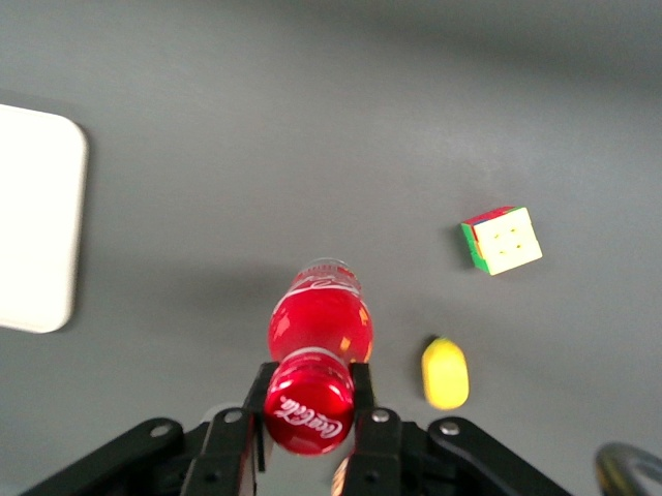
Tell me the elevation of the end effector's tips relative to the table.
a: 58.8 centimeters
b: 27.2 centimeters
b
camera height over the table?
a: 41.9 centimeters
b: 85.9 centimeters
a
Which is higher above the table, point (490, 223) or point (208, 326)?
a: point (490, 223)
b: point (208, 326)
a
